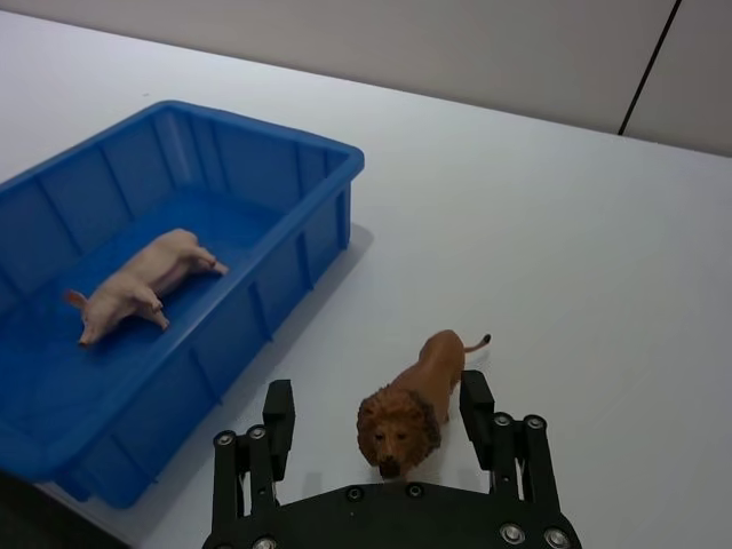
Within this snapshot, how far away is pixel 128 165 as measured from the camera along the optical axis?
32.5 cm

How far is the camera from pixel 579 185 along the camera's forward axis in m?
0.389

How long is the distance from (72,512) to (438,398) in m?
0.174

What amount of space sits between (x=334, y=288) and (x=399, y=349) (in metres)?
0.063

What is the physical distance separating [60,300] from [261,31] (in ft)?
1.410

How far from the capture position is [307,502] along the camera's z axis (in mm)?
110

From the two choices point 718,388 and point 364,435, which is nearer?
point 364,435

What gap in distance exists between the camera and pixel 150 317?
0.268 m

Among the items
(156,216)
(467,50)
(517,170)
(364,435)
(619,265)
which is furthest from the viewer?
(467,50)

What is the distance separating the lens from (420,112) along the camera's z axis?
480 millimetres

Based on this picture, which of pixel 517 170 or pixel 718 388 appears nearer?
pixel 718 388

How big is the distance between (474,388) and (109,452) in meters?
0.144

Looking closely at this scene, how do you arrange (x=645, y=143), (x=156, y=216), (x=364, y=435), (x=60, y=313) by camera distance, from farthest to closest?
(x=645, y=143), (x=156, y=216), (x=60, y=313), (x=364, y=435)

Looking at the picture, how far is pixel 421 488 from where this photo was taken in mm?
112

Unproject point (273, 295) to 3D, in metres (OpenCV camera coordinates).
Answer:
(-0.051, 0.012, 0.256)

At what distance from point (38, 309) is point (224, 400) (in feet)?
0.475

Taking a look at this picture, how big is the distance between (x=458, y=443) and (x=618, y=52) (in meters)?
0.403

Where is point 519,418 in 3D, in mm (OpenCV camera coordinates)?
(82, 75, 236)

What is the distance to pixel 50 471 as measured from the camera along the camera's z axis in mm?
153

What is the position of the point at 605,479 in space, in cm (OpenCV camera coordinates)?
(11.6, 9.8, 21.4)

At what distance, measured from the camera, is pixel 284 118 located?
0.475 metres

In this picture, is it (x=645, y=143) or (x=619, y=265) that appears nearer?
(x=619, y=265)

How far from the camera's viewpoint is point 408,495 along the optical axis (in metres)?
0.111
